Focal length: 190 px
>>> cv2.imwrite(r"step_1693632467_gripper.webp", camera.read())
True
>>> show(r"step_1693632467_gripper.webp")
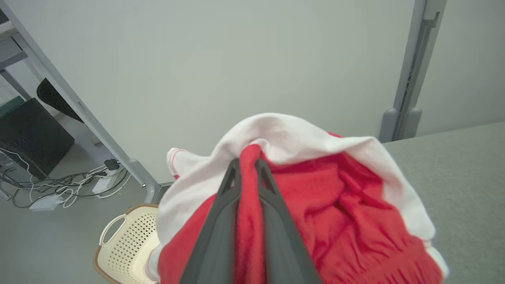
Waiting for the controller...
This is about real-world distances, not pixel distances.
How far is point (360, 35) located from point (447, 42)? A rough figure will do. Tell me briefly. Looks like 0.24 m.
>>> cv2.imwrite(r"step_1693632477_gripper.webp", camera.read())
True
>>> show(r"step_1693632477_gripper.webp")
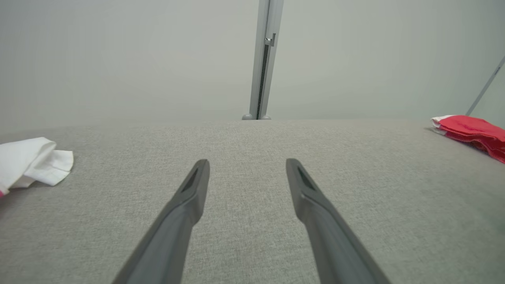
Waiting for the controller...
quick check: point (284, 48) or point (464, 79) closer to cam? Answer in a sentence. I'd say point (284, 48).
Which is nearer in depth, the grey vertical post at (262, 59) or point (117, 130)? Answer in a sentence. Point (117, 130) is nearer the lens.
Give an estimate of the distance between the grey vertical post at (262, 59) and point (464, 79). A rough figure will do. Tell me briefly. About 0.88 m, straight-line.
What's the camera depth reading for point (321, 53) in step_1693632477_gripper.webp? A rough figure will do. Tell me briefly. Depth: 0.63 m.
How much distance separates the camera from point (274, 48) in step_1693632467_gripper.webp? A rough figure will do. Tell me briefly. 0.51 m from the camera.
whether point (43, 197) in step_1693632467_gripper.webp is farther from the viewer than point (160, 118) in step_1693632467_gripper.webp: Yes
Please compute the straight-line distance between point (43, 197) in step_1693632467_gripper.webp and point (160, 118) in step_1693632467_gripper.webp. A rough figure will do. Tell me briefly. ~0.97 m
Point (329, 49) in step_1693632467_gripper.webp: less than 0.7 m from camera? Yes
